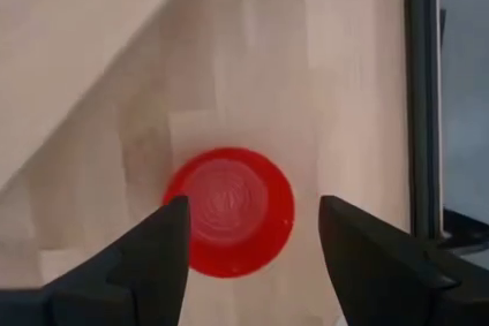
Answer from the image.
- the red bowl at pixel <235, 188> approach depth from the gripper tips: 9.4 in
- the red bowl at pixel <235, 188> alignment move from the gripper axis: right: 0.4 in and down: 4.2 in
